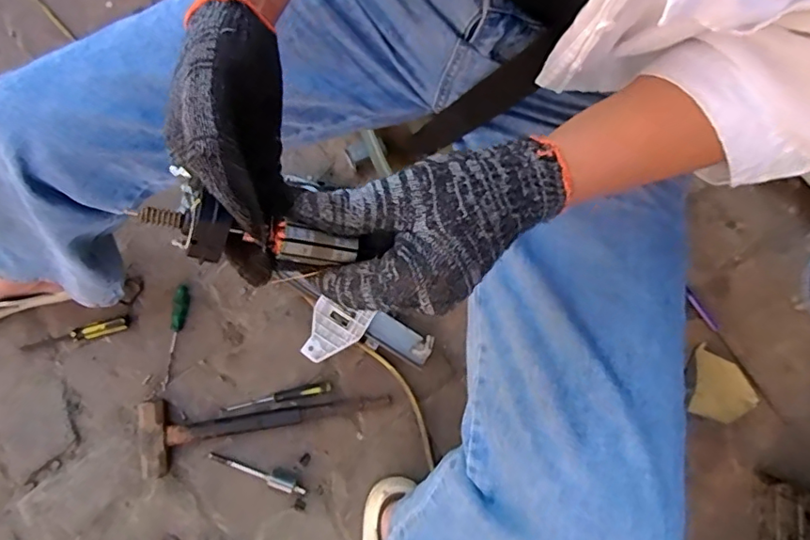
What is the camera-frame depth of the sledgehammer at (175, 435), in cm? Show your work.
Edge pixels: (137, 408), (392, 401)
True size across the view ≈ 37.6 cm
Size in pixels = √((392 − 137)² + (408 − 401)²) = 255 px
Focal length ≈ 530 px
Distance = focal length × true size / size in pixels = 530 × 37.6 / 255 = 78.1 cm
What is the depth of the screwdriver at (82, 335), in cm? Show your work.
Edge pixels: (24, 350), (132, 320)
True size across the view ≈ 16.9 cm
Size in pixels = √((132 − 24)² + (350 − 320)²) = 112 px
Distance = focal length × true size / size in pixels = 530 × 16.9 / 112 = 80.0 cm
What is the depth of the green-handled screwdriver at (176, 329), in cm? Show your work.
Edge pixels: (181, 283), (166, 392)
True size across the view ≈ 16.8 cm
Size in pixels = √((181 − 166)² + (392 − 283)²) = 110 px
Distance = focal length × true size / size in pixels = 530 × 16.8 / 110 = 80.9 cm
